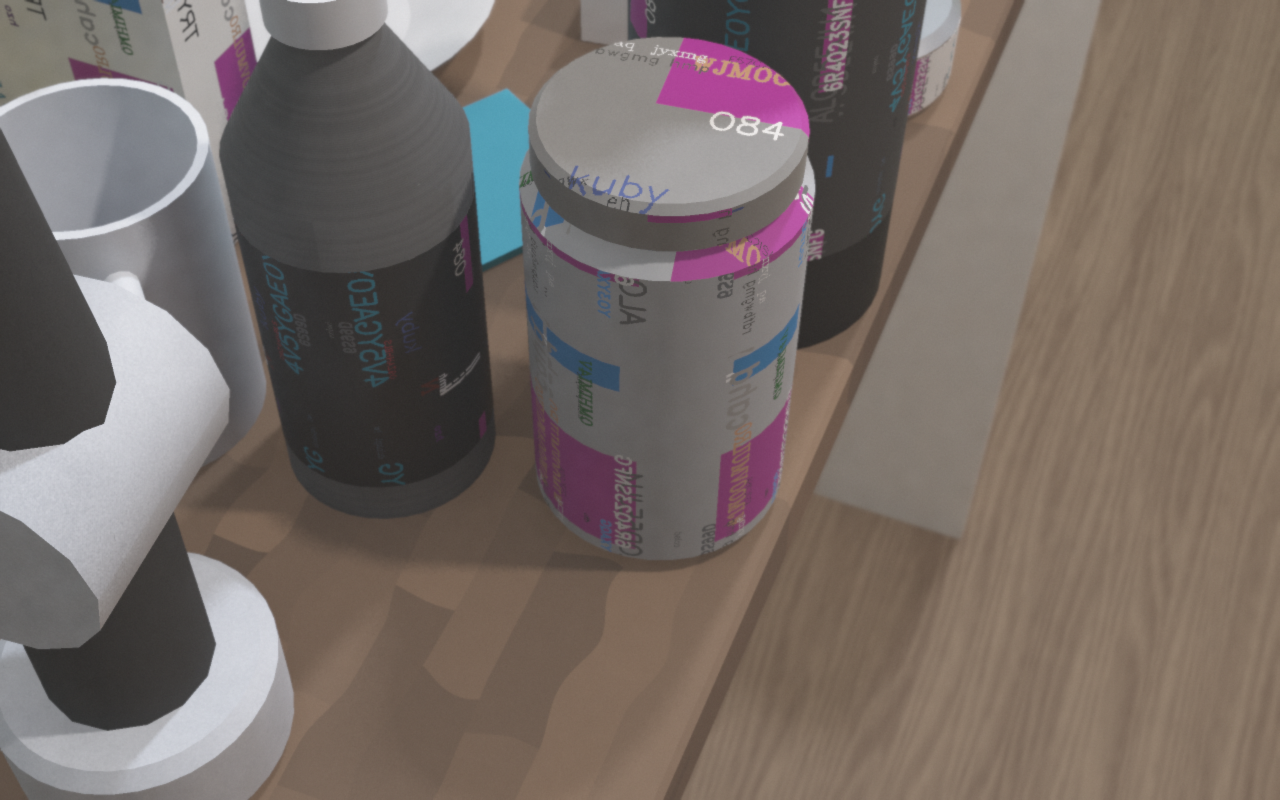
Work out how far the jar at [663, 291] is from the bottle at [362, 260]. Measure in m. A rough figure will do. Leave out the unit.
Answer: 0.08
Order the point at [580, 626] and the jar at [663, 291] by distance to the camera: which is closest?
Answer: jar at [663, 291]
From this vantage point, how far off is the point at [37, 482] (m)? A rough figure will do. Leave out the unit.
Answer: 0.32
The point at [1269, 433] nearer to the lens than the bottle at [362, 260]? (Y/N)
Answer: N.
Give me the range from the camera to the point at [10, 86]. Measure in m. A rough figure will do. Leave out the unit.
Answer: 0.54
